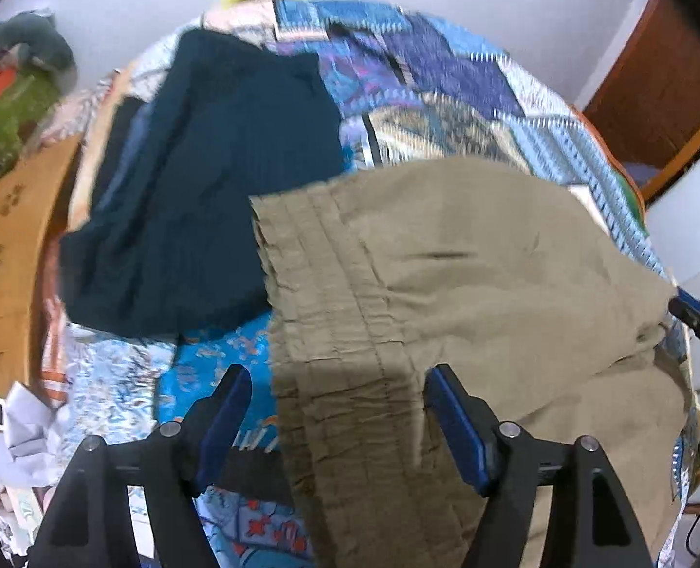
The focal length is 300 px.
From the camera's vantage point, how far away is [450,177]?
0.631ft

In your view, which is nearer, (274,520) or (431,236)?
(274,520)

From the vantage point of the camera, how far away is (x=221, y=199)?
224 mm

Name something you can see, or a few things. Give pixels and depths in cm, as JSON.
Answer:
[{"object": "pants", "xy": [460, 295], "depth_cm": 15.0}, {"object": "dark garment", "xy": [202, 184], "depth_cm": 21.9}, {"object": "waistband", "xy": [329, 320], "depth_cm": 13.2}]

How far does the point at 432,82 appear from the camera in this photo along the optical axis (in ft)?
1.233

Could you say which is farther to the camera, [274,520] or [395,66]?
[395,66]

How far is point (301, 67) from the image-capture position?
26.8cm

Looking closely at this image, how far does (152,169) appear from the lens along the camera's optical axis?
195 millimetres

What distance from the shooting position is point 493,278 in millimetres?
159

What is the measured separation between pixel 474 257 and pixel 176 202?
0.223 m

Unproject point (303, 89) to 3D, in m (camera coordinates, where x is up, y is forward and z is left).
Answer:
(0.206, 0.266, 0.047)

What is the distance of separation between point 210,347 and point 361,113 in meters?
0.273

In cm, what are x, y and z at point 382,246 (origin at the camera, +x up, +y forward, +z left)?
(2.0, 16.3, -1.8)

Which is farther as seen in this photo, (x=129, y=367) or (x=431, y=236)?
(x=129, y=367)

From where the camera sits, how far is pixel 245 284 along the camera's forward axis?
0.201 metres

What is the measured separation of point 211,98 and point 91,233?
0.167m

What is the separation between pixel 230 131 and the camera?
0.233m

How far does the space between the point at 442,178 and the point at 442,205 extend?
2.6cm
